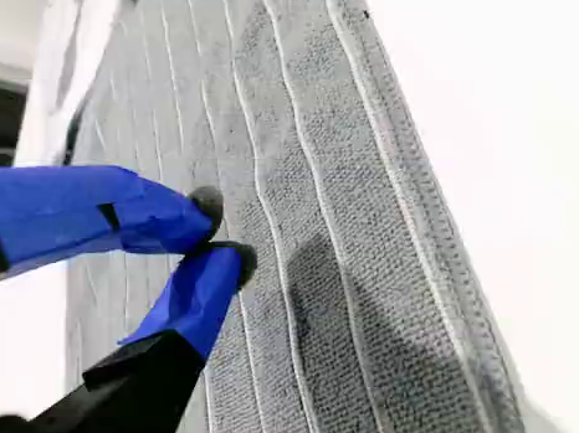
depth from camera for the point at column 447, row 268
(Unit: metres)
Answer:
Approximately 0.112 m.
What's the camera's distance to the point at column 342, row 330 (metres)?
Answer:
0.133 m, roughly.
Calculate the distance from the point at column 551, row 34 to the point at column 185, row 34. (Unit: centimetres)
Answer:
roughly 18.1 cm
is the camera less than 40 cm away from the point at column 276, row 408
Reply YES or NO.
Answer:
YES.
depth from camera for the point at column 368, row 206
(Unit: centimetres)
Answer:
About 13.2 cm from the camera.
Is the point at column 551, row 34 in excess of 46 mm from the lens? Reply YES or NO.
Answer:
YES.
